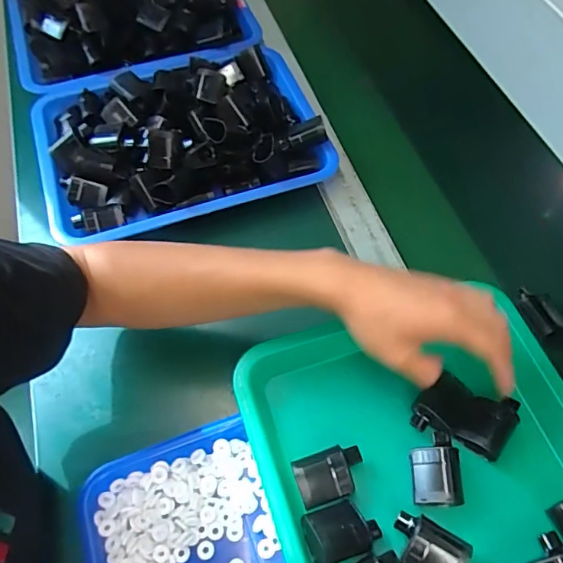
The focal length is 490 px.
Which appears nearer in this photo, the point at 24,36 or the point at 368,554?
the point at 368,554

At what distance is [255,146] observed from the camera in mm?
554

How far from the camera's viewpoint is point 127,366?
481 millimetres

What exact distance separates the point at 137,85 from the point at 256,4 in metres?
0.328

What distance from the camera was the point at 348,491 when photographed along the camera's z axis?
371 mm

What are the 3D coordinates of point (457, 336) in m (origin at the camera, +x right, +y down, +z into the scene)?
(0.125, 0.040, 0.345)

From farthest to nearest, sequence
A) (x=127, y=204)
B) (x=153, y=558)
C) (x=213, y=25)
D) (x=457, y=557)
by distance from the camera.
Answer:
1. (x=213, y=25)
2. (x=127, y=204)
3. (x=153, y=558)
4. (x=457, y=557)

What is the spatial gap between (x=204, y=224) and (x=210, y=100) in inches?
6.33

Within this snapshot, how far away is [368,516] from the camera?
367 mm

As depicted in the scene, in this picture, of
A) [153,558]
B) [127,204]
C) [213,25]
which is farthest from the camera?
[213,25]

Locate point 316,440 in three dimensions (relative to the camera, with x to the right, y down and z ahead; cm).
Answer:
(3.0, 13.6, 41.2)

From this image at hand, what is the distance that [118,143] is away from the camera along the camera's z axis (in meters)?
0.587

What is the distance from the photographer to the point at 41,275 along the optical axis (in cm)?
34.9

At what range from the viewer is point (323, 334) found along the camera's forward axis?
16.85 inches

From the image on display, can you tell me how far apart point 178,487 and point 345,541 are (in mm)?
144

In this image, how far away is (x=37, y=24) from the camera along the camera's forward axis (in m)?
0.704

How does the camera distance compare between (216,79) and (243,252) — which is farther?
(216,79)

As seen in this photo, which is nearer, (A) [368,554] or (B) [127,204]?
(A) [368,554]

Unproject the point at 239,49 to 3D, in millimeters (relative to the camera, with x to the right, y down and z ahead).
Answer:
(-56, -315, 687)

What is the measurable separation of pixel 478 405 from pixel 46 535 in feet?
1.210

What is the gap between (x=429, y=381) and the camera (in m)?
0.361

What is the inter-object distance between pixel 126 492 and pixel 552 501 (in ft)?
1.124

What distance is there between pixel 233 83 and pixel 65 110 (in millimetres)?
218
